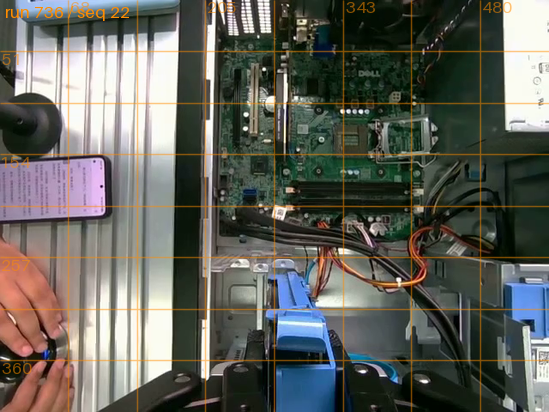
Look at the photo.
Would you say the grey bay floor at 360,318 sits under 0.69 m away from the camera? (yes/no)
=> Yes.
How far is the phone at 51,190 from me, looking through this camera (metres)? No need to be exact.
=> 0.42 m.
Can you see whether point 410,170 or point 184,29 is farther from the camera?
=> Point 410,170.
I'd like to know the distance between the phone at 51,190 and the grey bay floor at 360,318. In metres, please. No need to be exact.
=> 0.42 m.
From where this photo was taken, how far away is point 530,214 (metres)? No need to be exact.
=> 0.37 m.
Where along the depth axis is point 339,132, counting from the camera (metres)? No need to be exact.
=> 0.41 m.
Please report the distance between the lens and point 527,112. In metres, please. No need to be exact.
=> 0.27 m.
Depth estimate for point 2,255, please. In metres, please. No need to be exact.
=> 0.40 m.
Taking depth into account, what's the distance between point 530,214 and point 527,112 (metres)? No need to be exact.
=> 0.16 m.
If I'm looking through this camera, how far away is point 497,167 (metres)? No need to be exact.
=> 0.41 m.
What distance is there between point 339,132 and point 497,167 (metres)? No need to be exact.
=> 0.20 m.
